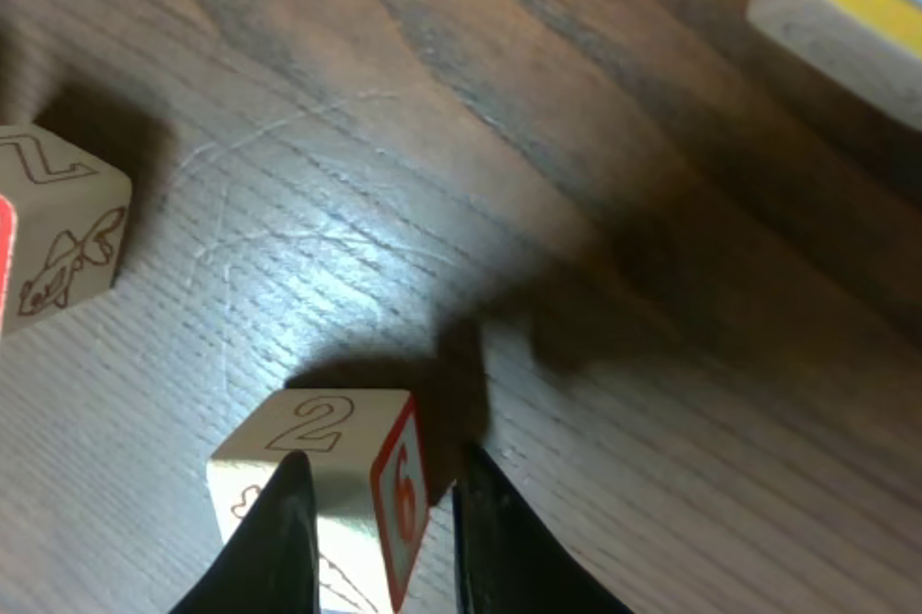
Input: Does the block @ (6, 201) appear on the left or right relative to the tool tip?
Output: left
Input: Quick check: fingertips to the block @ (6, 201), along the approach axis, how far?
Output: 0.026 meters
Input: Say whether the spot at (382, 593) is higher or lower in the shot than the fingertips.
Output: lower
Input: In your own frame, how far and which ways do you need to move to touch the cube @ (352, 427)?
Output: left: 0.004 meters, up: 0.001 meters, forward: 0.016 meters
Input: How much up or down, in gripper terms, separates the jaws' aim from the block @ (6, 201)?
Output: up: 0.040 meters
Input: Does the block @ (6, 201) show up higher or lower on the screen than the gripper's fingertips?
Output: higher
